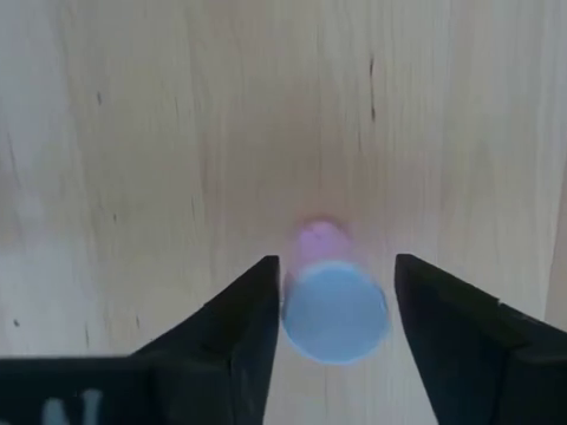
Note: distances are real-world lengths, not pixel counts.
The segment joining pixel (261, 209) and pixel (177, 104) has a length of 5.1 centimetres.
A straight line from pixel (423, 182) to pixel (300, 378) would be 10.0 centimetres long.
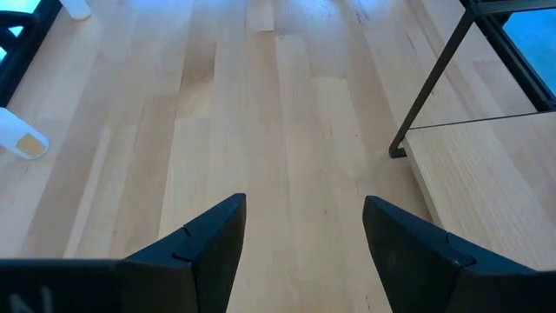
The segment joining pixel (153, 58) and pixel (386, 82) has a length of 35.0 centimetres.
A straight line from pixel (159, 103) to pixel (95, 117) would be 8.6 centimetres long.
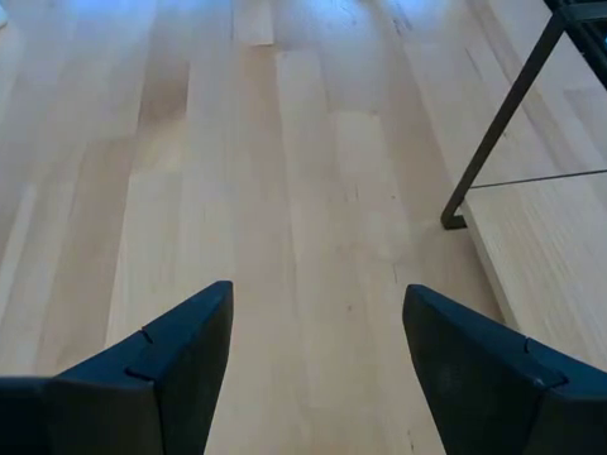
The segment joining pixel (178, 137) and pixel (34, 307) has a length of 19.2 centimetres.
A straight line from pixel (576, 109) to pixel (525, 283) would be 24.4 centimetres long.
